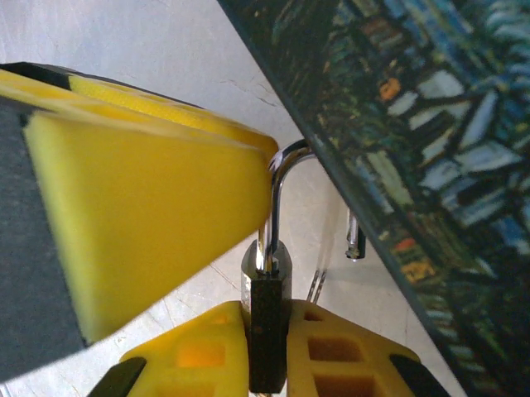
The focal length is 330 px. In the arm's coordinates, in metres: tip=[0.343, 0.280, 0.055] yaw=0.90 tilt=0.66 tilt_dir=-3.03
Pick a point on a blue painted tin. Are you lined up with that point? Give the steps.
Blue painted tin: at (431, 124)
Going straight down, the gripper lands at: (316, 286)
Offset right in the image ~ 0.043 m
Offset up in the image ~ 0.044 m
Image right, in the arm's axes = (cos(yaw), sin(yaw)) = (cos(0.90), sin(0.90)) = (0.622, 0.783)
Image up, in the arm's axes = (-sin(yaw), cos(yaw)) = (-0.783, 0.622)
Move = offset right * image right + offset up * image up = 0.043 * (0.622, 0.783) + 0.044 * (-0.783, 0.622) = (-0.008, 0.061) m
New position = tip + move = (0.343, 0.280) + (-0.008, 0.061) = (0.335, 0.341) m
Length of the move = sqrt((-0.008)**2 + 0.061**2) = 0.062 m
Lined up (within 0.02 m)? 0.062 >= 0.02, so no
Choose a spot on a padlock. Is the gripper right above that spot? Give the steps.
Padlock: at (267, 331)
Going straight down, the gripper lands at: (316, 286)
Offset right in the image ~ 0.008 m, after correcting for the viewing angle (in raw pixels, the point is left of the landing spot)
Offset up in the image ~ 0.004 m
Image right, in the arm's axes = (cos(yaw), sin(yaw)) = (cos(0.90), sin(0.90)) = (0.622, 0.783)
Image up, in the arm's axes = (-sin(yaw), cos(yaw)) = (-0.783, 0.622)
Move = offset right * image right + offset up * image up = 0.008 * (0.622, 0.783) + 0.004 * (-0.783, 0.622) = (0.002, 0.009) m
New position = tip + move = (0.343, 0.280) + (0.002, 0.009) = (0.345, 0.289) m
Length of the move = sqrt(0.002**2 + 0.009**2) = 0.009 m
Lined up (within 0.02 m)? 0.009 < 0.02, so yes
